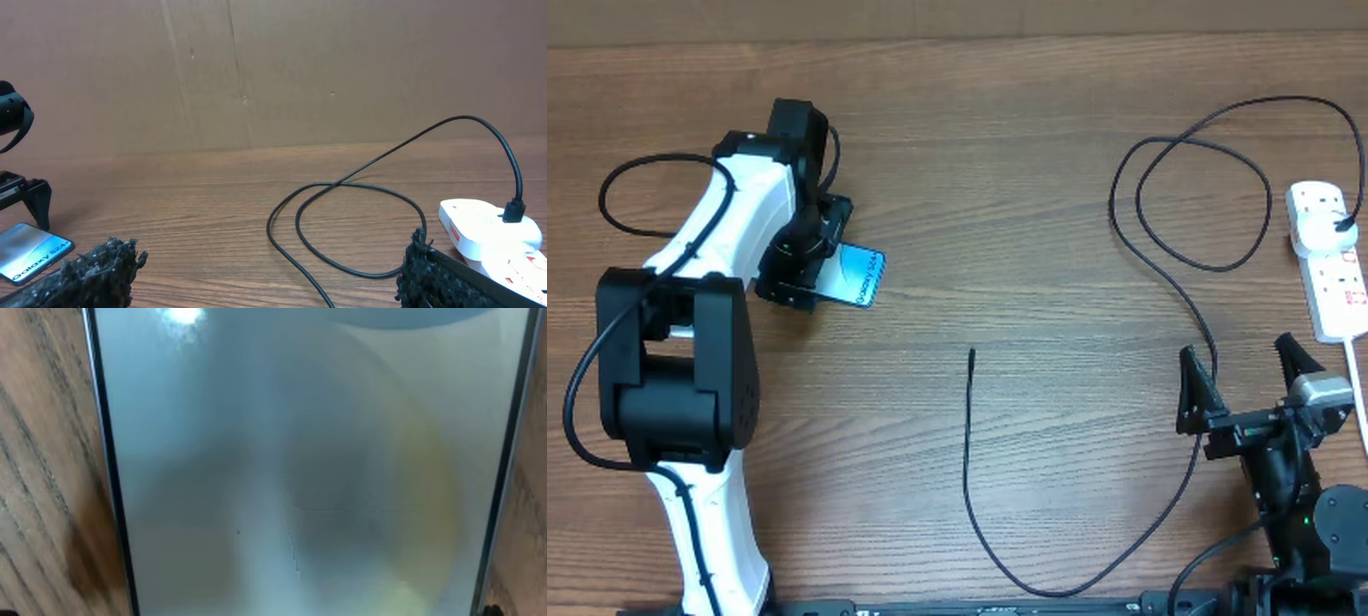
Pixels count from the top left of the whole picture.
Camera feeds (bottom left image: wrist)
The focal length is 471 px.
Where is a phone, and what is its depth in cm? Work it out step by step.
Position in the image: (313, 472)
Endpoints: (110, 471), (508, 471)
Size in the image = 508 - 110 = 398 px
Physical size ≈ 7.4 cm
Depth = focal length · physical size / size in the image = 471 · 7.4 / 398 = 8.8 cm
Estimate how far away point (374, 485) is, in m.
0.09
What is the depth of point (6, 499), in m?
0.10
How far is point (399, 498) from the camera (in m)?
0.09
